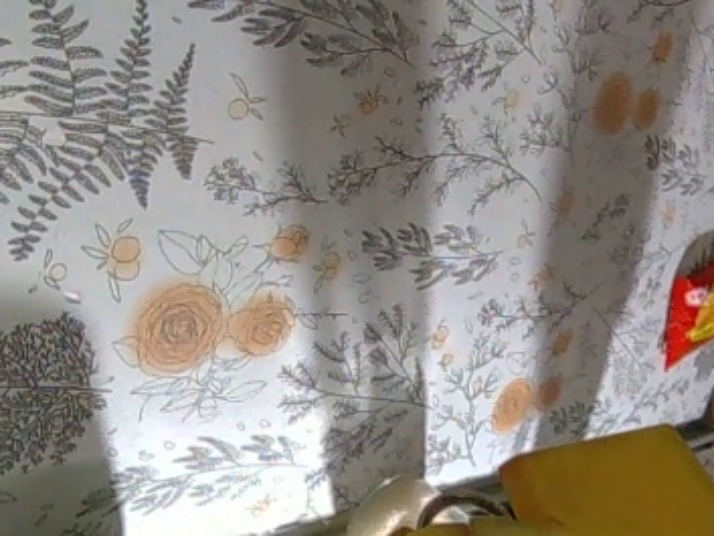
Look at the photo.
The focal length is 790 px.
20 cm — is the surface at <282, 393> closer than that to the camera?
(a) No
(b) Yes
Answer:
(a)
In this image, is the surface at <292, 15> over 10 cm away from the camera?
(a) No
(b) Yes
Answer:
(b)
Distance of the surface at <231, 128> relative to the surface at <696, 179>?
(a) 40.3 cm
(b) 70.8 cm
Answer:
(a)
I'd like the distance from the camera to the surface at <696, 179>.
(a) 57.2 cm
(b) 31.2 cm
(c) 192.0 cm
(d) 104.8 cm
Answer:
(a)
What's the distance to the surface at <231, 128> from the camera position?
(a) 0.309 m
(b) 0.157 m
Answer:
(a)
